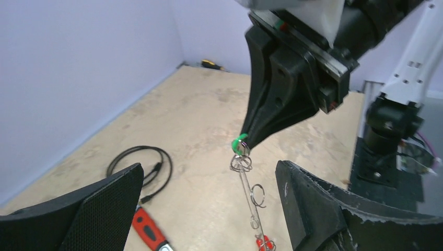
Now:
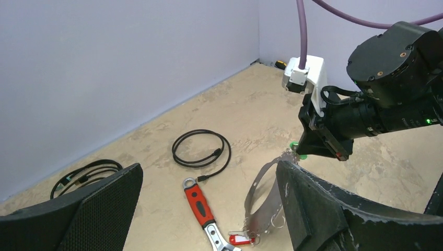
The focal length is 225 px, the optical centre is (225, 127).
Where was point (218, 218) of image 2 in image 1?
[170, 238]
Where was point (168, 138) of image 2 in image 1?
[100, 164]
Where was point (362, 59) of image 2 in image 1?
moved
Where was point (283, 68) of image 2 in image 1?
[210, 65]
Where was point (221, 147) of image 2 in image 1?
[160, 160]
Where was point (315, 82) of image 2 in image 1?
moved
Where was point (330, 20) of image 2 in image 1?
[242, 15]
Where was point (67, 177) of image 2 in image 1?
out of view
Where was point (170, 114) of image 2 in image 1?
[97, 138]
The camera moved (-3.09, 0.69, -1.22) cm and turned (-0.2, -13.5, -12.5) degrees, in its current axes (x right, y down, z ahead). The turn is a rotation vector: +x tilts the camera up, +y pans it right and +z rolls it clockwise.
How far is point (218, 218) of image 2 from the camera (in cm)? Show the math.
Same point in image 1: (170, 238)
Lens distortion: small
Corrected for the turn = (170, 238) rotated by (0.2, 13.5, 12.5) degrees = (202, 224)
Parallax in x = 202 - 218 = -16 px
Pixels from centre = 202 - 225 = -23 px
Depth = (focal length × move right - pixels from centre × move ahead) / parallax = (225 × (-3.09) - (-23) × (-1.22)) / (-16) = (-695.25 - 28.06) / (-16) = -723.31 / (-16) = 45.2 cm
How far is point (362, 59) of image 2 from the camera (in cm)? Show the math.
Same point in image 1: it moved, so can't triangulate
Depth by eye ≈ 22.7 cm
